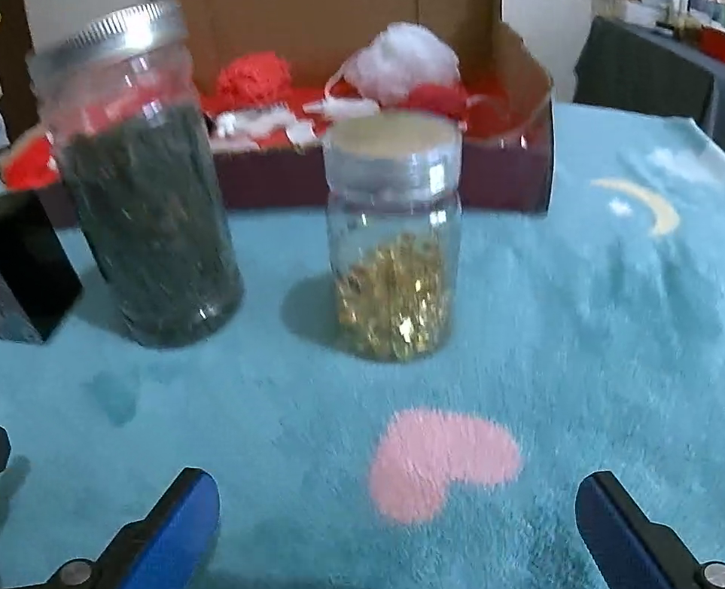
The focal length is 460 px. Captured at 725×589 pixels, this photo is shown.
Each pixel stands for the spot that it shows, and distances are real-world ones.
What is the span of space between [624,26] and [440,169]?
1084mm

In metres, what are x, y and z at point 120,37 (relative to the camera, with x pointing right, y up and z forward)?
(-0.070, 0.076, 0.106)

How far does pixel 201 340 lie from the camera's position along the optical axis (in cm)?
18.0

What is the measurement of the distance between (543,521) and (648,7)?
1.319 metres

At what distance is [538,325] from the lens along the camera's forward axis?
0.560 feet

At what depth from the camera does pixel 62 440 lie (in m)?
0.144

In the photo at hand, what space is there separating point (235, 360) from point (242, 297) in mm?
35

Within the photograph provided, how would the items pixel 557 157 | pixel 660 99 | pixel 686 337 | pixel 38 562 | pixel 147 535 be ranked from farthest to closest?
pixel 660 99 > pixel 557 157 > pixel 686 337 > pixel 38 562 > pixel 147 535

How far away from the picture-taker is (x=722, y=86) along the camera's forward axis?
50.0 centimetres

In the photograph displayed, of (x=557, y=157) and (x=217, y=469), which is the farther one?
(x=557, y=157)

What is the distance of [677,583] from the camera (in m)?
0.053

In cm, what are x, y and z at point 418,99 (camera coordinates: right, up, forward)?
(3.7, 13.8, 30.6)

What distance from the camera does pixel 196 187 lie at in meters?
0.154

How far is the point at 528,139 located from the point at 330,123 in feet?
0.623

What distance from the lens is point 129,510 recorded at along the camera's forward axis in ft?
0.403

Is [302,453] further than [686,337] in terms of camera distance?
No

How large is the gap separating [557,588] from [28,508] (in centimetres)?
17.5

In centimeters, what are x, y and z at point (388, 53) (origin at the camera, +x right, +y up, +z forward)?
(1.7, 19.6, 33.9)

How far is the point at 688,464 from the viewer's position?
0.382 feet

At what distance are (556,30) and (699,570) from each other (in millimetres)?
1358

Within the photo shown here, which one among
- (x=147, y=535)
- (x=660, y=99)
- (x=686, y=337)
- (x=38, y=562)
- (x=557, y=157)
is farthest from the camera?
(x=660, y=99)

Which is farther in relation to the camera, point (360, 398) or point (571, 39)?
point (571, 39)

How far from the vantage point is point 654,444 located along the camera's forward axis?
12.5cm
